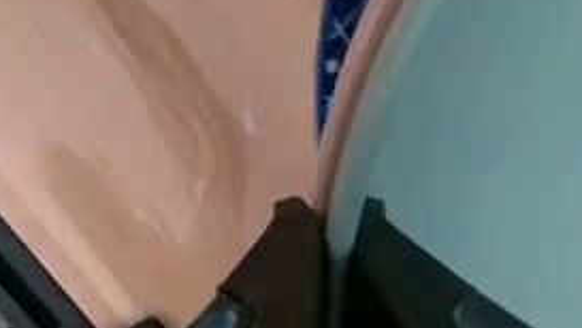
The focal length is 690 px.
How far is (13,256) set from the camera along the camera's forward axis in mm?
183

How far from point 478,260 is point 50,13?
0.344ft

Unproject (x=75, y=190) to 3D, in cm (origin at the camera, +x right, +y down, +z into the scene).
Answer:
(-5.5, 0.7, 17.5)

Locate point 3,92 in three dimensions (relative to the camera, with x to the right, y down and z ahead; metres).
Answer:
(-0.068, -0.017, 0.159)

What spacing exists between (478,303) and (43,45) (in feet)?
0.39

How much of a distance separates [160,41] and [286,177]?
49 millimetres

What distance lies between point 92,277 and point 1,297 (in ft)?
0.09

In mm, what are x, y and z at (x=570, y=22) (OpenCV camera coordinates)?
(48, -25, 120)

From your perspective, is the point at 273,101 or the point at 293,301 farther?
the point at 273,101

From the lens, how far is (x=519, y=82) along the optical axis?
122mm

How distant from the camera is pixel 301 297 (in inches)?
2.83

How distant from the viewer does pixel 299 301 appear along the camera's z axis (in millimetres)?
71

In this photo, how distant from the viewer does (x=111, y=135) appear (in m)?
0.17

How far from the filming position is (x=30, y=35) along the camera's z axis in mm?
153

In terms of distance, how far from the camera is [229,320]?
67 mm

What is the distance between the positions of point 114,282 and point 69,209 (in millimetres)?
26

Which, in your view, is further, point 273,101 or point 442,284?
point 273,101

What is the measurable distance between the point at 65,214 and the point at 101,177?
0.048 feet

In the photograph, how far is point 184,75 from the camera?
163 millimetres

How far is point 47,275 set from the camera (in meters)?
0.19
